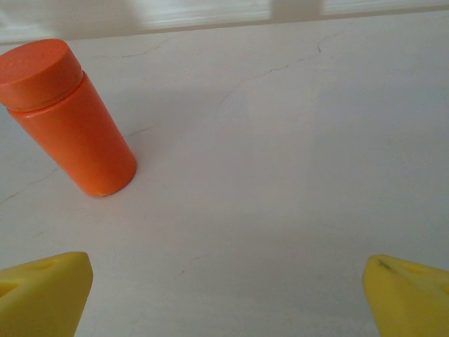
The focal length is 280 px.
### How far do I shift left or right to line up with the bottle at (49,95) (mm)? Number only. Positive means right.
-102

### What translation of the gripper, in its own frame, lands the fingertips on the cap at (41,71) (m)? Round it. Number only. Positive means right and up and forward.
[-0.10, 0.05, 0.09]

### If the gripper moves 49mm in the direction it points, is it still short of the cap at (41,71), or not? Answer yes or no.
Yes

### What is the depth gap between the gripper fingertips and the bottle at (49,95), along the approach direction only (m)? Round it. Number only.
0.09

